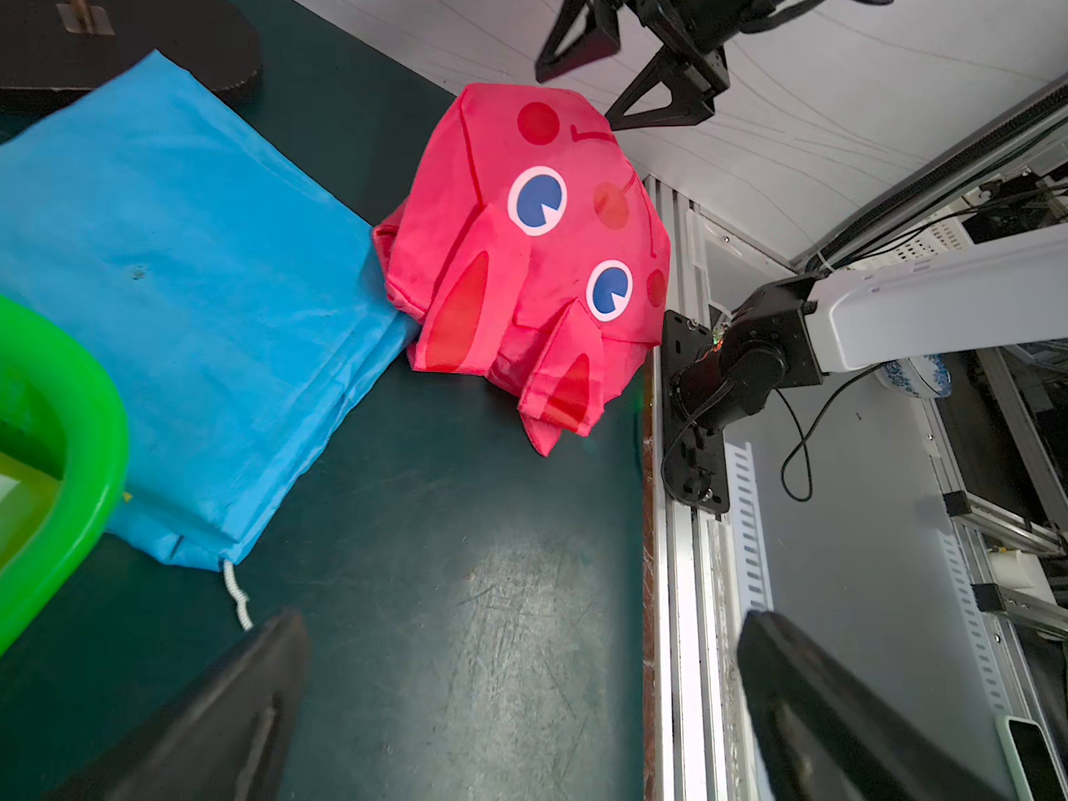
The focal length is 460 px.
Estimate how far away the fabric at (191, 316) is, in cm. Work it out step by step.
True span ≈ 24.2 cm
Edges: (41, 121), (307, 466)
Span in pixels = sqrt((307 - 41)^2 + (466 - 121)^2) = 436 px
Distance from the camera = focal length * true span / span in pixels = 460 * 24.2 / 436 = 25.5 cm
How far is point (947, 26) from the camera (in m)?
0.45
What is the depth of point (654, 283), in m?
0.37
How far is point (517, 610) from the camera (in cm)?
31.0
